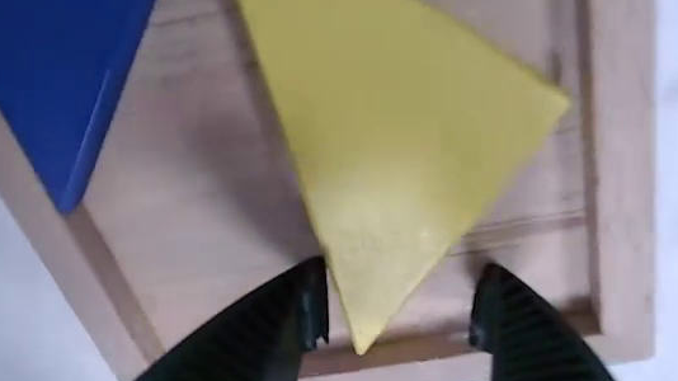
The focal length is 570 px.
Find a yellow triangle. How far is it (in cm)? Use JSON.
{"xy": [390, 128], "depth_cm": 10.6}
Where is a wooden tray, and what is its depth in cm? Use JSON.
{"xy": [625, 78], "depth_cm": 10.0}
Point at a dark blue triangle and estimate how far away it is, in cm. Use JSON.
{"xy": [47, 26], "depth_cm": 10.2}
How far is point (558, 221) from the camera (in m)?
0.119
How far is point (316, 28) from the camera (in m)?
0.098
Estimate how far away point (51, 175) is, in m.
0.117
